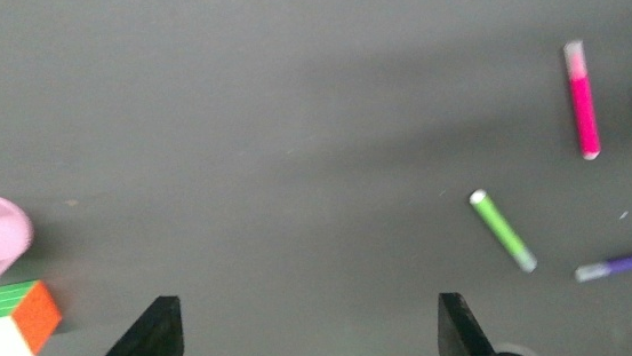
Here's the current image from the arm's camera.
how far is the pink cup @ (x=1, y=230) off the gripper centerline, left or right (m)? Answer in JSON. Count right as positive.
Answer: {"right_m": -0.329}
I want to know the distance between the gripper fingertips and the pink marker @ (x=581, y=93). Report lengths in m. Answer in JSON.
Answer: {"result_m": 0.412}
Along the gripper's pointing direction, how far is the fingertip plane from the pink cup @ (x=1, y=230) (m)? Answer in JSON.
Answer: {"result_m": 0.273}
